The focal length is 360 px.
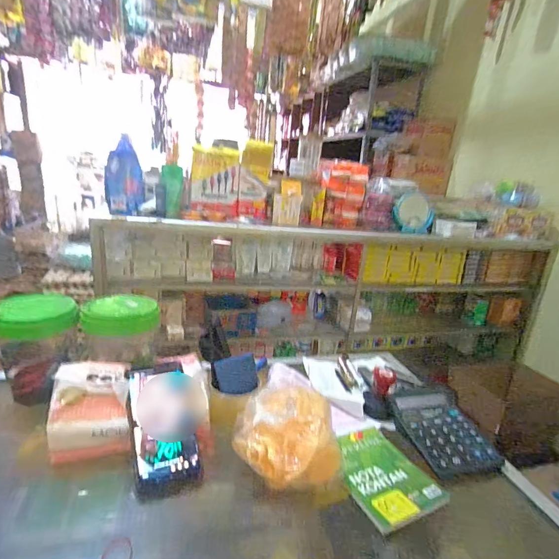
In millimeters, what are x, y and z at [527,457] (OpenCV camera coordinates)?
(1078, 775, 1524)

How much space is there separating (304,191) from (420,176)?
0.976m

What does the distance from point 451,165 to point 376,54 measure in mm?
895

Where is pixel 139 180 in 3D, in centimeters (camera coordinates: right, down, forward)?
(-48.4, -33.8, 128.2)

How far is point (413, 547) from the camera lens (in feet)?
1.702

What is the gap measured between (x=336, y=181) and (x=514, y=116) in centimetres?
105.5

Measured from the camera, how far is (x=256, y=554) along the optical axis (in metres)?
0.569

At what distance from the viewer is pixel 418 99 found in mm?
2354

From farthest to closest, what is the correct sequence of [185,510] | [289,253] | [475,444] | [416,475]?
[289,253] > [185,510] > [475,444] > [416,475]

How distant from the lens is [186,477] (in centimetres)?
42.4

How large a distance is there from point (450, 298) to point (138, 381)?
162.1cm

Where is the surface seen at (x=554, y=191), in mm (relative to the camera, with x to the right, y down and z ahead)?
(1194, -380, 1586)

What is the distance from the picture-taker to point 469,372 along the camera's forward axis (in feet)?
5.931

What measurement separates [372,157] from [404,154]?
0.240 m

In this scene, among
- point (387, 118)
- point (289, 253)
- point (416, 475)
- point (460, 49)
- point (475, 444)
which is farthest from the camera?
point (387, 118)

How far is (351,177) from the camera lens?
1.471m

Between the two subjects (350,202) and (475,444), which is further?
(350,202)

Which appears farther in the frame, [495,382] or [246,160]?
[495,382]

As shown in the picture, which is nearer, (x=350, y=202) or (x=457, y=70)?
(x=350, y=202)

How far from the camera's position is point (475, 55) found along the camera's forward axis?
2.031 m

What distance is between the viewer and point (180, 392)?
491 mm

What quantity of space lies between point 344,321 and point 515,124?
1283 millimetres

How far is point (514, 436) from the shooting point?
1566 mm
